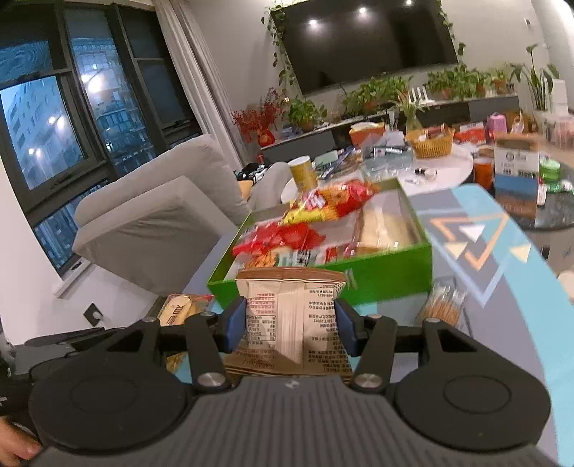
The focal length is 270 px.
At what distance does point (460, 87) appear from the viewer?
1.748 m

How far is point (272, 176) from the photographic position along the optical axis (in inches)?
39.65

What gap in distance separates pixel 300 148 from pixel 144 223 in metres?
1.947

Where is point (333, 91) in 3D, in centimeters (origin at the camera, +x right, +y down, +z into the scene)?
(40.1, -135.6, 216.7)

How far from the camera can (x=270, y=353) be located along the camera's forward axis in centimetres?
12.7

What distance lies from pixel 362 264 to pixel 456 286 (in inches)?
4.80

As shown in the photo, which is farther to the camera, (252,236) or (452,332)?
(252,236)

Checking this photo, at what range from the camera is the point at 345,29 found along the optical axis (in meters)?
1.807

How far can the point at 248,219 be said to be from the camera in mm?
481

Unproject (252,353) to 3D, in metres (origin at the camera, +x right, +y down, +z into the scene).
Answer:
(-0.019, 0.060, 0.128)

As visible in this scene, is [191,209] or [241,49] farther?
[241,49]

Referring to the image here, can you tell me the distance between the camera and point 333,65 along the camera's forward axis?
2.023 meters

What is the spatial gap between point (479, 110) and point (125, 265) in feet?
9.144

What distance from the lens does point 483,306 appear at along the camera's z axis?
0.223 metres

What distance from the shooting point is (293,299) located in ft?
0.448

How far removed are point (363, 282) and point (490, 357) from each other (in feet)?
0.756

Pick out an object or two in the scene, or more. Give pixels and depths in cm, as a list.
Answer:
- rice cracker packet (179, 311): 19.5 cm
- green snack box (386, 272): 26.9 cm

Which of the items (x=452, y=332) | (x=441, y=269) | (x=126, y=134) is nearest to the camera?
(x=452, y=332)
